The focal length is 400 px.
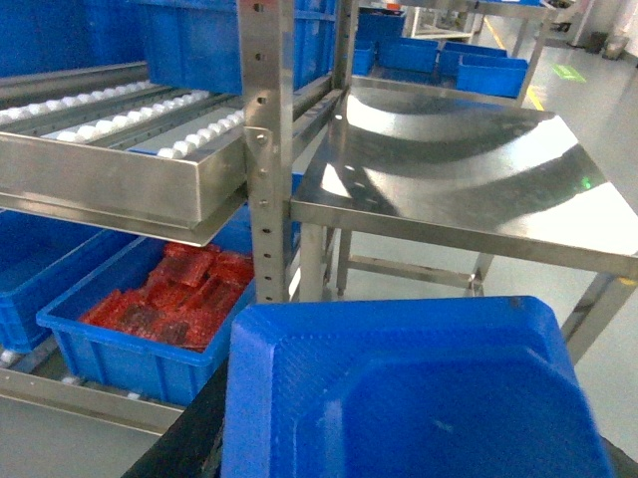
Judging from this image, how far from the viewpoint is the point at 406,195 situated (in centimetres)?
65.1

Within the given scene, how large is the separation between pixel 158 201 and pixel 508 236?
471mm

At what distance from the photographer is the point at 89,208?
18.44 inches

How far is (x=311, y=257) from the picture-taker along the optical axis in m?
0.689

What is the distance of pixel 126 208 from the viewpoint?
1.483 feet

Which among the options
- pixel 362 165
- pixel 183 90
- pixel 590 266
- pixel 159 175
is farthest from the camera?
pixel 183 90

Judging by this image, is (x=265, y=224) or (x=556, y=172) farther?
(x=556, y=172)

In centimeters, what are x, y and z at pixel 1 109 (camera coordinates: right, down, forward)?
(-54.8, -23.6, 67.2)

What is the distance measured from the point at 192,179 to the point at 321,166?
1.074ft

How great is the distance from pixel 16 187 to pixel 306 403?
54.8cm

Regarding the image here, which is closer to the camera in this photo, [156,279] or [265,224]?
[265,224]

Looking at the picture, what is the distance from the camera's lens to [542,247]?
0.580 meters

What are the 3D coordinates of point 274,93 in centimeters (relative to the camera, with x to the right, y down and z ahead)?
(-6.4, -18.8, 48.2)

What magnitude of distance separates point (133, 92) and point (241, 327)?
93.6 centimetres

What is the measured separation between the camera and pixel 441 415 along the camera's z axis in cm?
6.4

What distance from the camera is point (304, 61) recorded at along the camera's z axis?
0.929 metres

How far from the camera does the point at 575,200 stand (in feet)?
2.220
